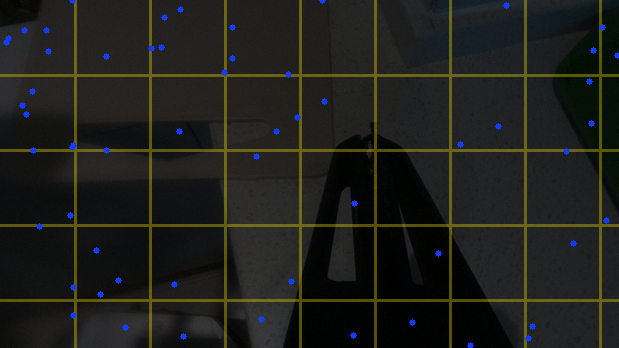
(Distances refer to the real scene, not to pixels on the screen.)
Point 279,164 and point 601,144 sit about 10.9 inches from each other.
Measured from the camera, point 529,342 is 12.0 inches away.
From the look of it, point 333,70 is 15.2 inches from the camera.
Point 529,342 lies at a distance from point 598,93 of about 9.1 inches.
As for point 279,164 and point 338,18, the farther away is point 338,18.
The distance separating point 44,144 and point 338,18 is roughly 10.8 inches.
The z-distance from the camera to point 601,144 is 14.2 inches.
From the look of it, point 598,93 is 14.8 inches from the camera.
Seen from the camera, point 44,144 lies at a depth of 14.0 inches.
